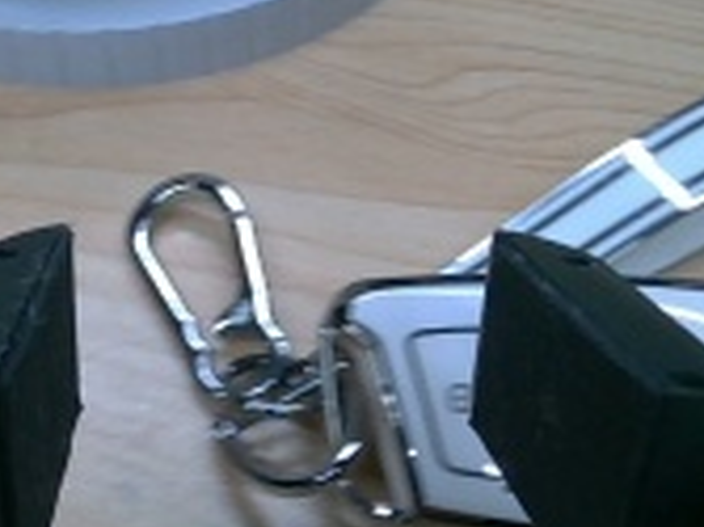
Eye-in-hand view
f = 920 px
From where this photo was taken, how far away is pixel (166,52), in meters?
0.184 m.
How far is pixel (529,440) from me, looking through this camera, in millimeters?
93 mm.
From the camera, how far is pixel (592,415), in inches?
3.3 in.
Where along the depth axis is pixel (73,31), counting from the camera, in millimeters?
176 mm.
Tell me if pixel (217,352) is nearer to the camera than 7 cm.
Nope.
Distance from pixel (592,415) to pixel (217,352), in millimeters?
83 mm.
